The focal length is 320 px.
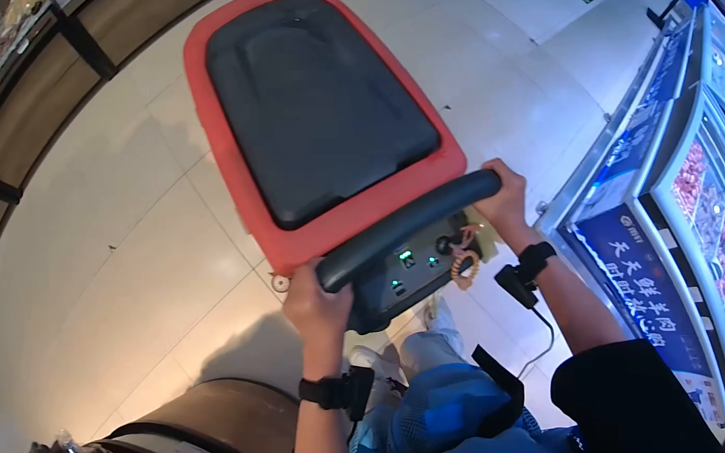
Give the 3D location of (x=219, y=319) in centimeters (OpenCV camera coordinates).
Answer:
(-63.4, 40.5, 127.9)

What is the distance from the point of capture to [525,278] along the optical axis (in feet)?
1.245

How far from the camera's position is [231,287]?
1.324 meters

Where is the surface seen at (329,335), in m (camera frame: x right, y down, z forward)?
(-0.038, 0.121, 0.345)

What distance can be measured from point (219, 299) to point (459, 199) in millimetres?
1250

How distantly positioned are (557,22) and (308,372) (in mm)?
2559

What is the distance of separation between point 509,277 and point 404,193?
206 millimetres

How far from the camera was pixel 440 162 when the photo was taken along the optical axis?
524 mm

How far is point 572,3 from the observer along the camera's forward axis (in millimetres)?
1739

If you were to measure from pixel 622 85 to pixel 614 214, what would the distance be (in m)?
1.490

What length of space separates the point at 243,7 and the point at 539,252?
74.5 cm

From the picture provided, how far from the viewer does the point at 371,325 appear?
50.5 centimetres

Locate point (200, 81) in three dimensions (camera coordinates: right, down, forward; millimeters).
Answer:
(-355, -307, 580)

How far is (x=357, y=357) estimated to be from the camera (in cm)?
117.4

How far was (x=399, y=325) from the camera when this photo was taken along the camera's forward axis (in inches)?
49.82

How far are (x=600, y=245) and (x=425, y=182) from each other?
1135mm

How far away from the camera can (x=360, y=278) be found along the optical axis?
48.9cm

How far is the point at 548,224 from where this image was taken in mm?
1250
